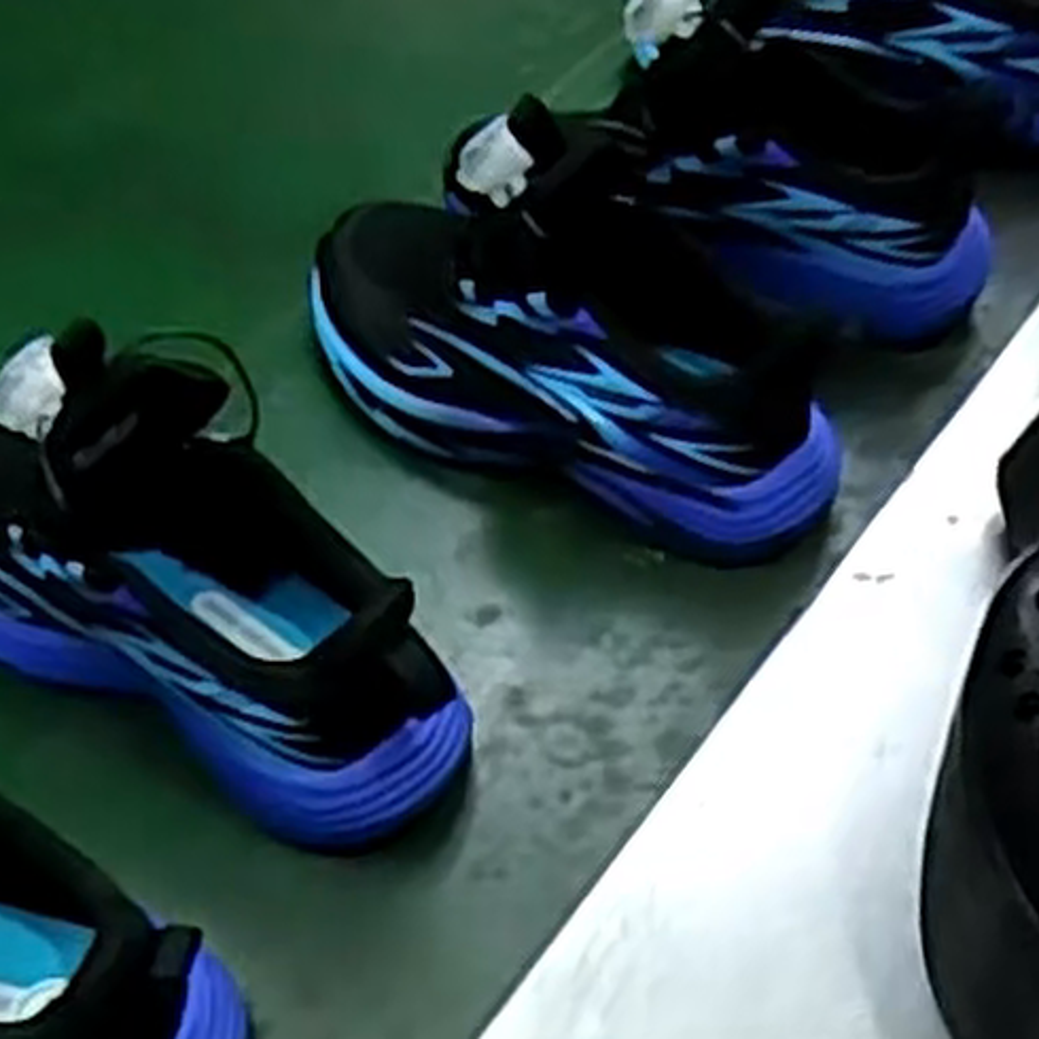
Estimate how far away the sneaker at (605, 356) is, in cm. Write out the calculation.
Opposite edges: (315, 253), (840, 453)
True span across the line of sight ≈ 18.9 cm
Span in pixels = √((840 − 315)² + (453 − 253)²) = 562 px
Focal length ≈ 1650 px
Depth = focal length × true span / span in pixels = 1650 × 18.9 / 562 = 55.5 cm
